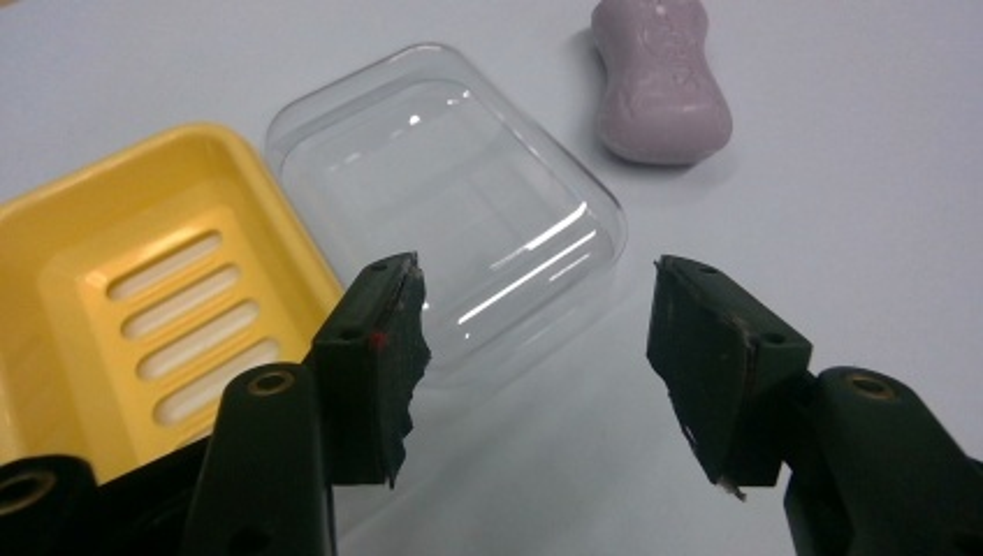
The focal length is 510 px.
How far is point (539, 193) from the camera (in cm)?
20.2
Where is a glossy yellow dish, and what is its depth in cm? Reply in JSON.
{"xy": [168, 283], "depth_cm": 17.4}
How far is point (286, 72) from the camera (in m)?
0.24
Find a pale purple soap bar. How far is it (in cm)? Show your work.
Pixel: (664, 116)
Opposite edges: (608, 84), (715, 78)
Apparent span = √((715 - 608)² + (84 - 78)²) = 107 px
Physical span ≈ 4.0 cm
Distance from the camera = focal length × physical span / apparent span = 510 × 4.0 / 107 = 19.1 cm
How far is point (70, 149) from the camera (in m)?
0.22
